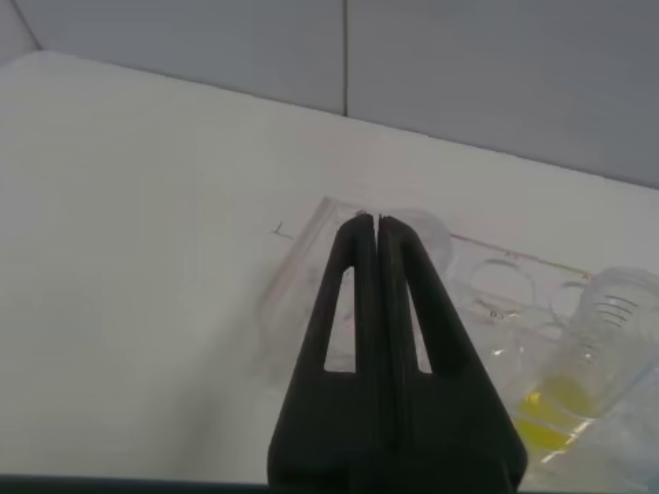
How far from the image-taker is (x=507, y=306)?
0.906ft

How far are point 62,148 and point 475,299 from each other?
372 millimetres

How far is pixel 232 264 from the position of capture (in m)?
0.307

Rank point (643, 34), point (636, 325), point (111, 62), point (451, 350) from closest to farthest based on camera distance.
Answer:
1. point (451, 350)
2. point (636, 325)
3. point (643, 34)
4. point (111, 62)

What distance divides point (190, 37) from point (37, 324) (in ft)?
0.970

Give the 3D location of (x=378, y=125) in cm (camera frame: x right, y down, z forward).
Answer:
(4.5, -11.2, 41.2)

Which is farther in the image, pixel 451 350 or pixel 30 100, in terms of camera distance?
pixel 30 100

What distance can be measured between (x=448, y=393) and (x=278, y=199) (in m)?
0.286

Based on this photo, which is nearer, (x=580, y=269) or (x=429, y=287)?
(x=429, y=287)

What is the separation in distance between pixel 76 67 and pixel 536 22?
1.526 feet

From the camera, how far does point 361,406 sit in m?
0.073

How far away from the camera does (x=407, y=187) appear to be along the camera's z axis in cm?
35.4

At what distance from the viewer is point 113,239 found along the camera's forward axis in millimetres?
325

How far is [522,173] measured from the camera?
36.3 centimetres

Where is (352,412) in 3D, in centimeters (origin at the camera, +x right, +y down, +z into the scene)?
(0.4, 2.7, 7.2)

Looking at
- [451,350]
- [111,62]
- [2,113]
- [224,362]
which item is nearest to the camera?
[451,350]

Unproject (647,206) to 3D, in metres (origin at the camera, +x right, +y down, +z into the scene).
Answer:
(0.243, -0.031, 0.333)

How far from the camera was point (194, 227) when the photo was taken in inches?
13.05

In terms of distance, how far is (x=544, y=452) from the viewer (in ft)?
0.676

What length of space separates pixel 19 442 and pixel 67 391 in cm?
3.1

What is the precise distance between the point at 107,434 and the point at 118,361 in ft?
0.139

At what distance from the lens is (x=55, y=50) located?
1.706 ft

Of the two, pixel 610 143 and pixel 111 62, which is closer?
pixel 610 143
